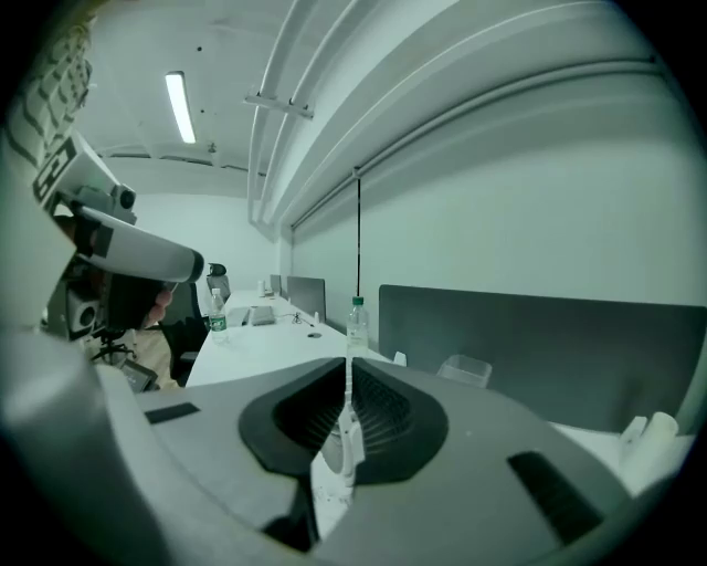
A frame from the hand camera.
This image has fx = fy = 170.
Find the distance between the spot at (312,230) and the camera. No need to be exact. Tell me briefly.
The camera is 188 cm from the spot at (312,230).
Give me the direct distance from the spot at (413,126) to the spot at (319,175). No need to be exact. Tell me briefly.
My estimate is 77 cm.
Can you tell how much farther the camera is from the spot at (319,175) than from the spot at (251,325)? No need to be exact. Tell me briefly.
36 cm behind.
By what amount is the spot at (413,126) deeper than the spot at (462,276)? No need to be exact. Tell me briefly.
Depth difference is 9 cm.
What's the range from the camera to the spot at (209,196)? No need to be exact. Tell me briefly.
Roughly 233 cm.
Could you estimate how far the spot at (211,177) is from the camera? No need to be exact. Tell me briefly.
233 cm from the camera.
